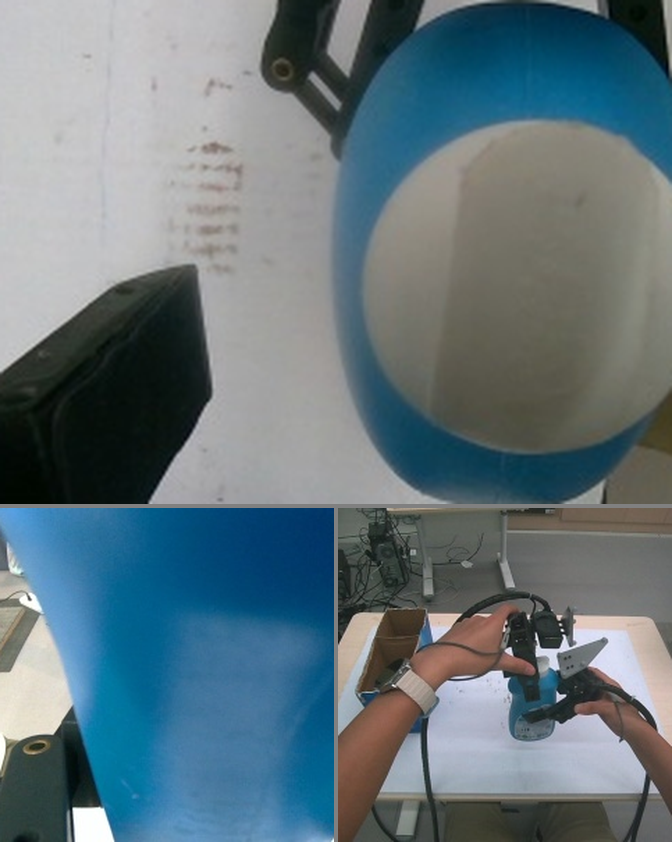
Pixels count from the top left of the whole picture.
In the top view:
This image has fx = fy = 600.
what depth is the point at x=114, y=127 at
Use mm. Approx. 345 millimeters
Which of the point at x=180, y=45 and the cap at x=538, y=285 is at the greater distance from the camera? The point at x=180, y=45
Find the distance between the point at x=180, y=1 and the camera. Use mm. Approx. 331 millimeters
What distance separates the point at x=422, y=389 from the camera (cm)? Approx. 5.6 centimeters
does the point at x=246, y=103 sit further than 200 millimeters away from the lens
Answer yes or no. Yes
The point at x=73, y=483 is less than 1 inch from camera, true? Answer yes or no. No
